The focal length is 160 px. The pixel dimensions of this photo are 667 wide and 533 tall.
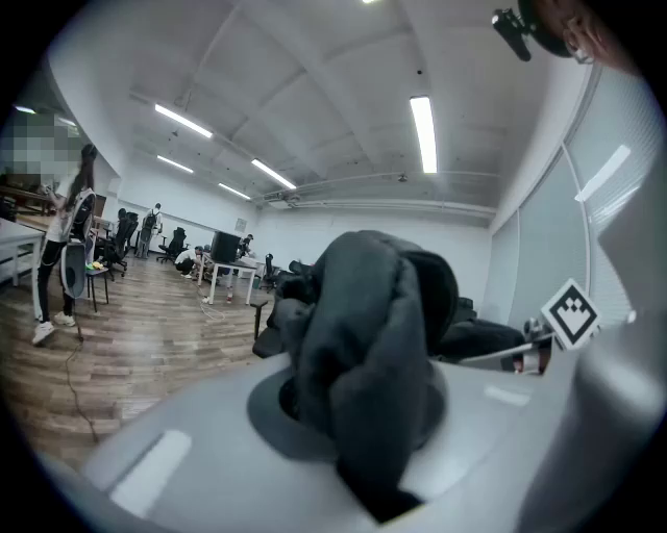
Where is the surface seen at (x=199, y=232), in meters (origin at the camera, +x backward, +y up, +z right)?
(-4.650, 1.200, -5.095)

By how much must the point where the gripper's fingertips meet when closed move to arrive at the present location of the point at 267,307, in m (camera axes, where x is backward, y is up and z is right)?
(-2.945, -0.838, -1.470)

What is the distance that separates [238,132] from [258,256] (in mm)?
4445

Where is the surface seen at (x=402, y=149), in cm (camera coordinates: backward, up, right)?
(-267.7, 239.8, 134.8)

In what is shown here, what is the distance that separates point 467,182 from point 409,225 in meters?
1.552

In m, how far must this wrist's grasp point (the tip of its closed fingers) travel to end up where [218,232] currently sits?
3.066

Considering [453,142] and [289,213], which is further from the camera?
[289,213]

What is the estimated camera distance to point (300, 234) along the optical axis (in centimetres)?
503.7

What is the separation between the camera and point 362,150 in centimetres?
303.0

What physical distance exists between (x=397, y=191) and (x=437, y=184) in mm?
903

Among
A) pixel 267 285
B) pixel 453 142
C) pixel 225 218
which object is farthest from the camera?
pixel 225 218

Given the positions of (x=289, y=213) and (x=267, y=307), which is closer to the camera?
(x=267, y=307)

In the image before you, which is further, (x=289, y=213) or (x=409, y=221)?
(x=289, y=213)

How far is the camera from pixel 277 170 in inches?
164.46

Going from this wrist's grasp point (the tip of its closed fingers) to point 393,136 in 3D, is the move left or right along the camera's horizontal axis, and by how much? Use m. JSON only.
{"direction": "right", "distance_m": 1.061}

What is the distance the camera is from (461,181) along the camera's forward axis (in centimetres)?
245.8

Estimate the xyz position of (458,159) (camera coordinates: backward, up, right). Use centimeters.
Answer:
(-226.5, 205.7, 234.7)

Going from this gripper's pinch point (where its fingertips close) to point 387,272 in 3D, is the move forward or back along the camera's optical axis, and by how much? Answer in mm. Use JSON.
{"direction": "back", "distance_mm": 30}

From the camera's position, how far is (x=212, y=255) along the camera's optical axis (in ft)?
7.696

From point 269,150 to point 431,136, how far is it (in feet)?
12.250

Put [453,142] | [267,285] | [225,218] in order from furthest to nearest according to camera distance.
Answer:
[225,218] > [267,285] > [453,142]

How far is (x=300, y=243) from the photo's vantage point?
495.5 centimetres

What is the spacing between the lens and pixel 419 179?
9.684 ft

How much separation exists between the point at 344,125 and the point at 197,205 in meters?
5.529

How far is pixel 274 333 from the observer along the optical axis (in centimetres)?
129.1

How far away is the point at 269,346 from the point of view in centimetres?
106.3

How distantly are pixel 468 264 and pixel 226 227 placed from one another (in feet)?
25.430
